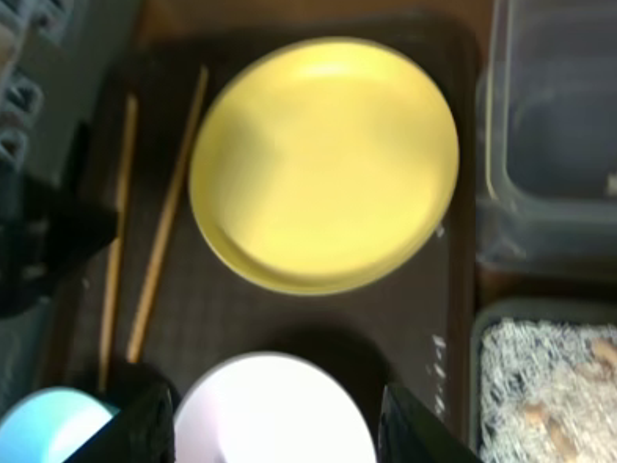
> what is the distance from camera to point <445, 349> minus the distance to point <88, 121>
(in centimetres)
-10.2 cm.
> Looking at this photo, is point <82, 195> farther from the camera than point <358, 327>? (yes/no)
Yes.
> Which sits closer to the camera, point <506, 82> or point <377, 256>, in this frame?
Point <506, 82>.
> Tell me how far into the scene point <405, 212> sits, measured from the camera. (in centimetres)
33.7 cm.
